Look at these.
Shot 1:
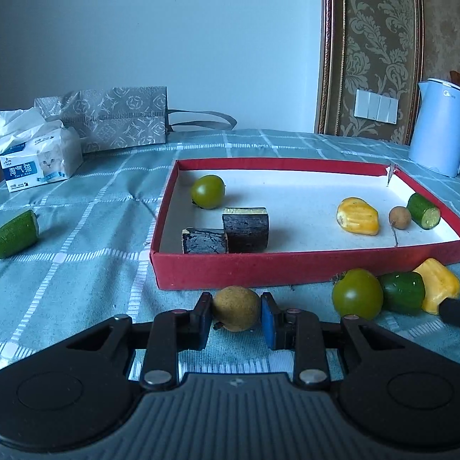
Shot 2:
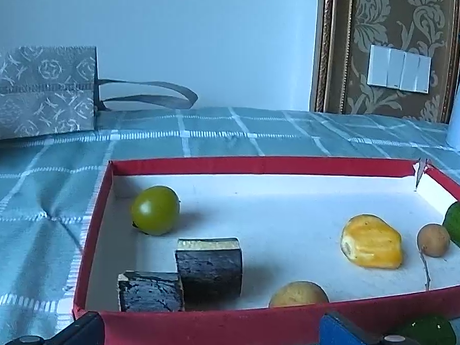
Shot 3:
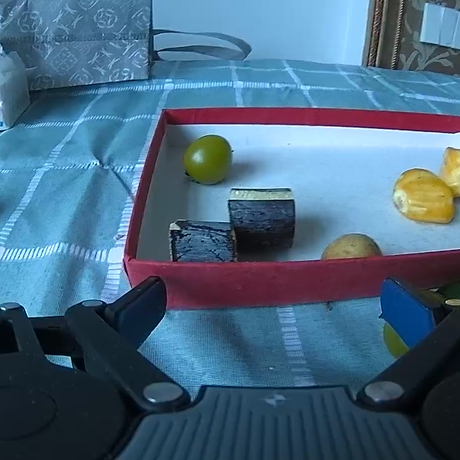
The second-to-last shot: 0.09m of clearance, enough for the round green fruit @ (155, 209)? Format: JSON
{"value": true}
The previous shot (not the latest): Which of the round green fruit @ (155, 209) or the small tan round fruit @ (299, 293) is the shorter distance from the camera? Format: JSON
{"value": "small tan round fruit"}
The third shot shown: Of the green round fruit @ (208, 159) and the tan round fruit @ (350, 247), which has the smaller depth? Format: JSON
{"value": "tan round fruit"}
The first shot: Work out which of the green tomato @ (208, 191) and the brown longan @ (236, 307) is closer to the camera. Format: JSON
{"value": "brown longan"}
